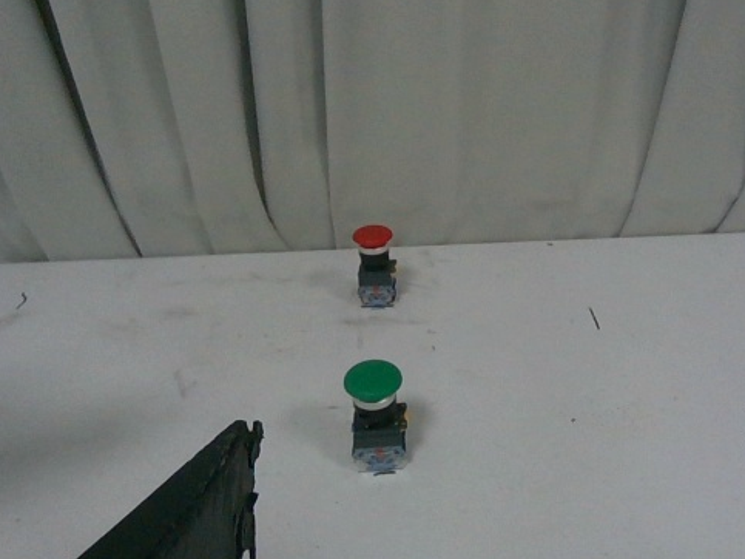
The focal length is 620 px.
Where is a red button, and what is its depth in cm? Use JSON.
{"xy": [375, 235], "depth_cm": 61.6}
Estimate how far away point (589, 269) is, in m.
0.700
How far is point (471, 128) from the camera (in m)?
0.661
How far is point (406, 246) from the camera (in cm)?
75.2
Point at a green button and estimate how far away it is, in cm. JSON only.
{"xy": [372, 382], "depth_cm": 41.8}
